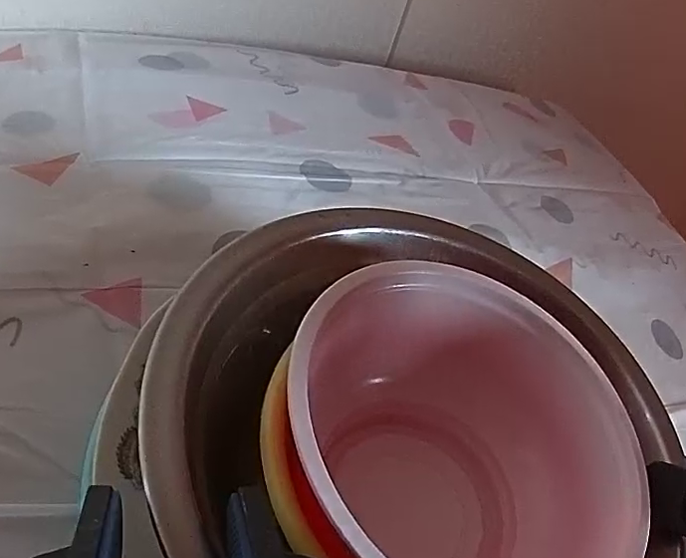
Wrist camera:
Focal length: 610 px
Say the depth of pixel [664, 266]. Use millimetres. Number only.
435
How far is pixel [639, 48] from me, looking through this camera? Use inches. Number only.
26.4
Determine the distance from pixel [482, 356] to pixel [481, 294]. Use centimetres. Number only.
2.1
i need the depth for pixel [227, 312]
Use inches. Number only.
6.3
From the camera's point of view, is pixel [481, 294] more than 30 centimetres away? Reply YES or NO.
NO
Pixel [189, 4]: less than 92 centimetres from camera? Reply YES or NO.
YES
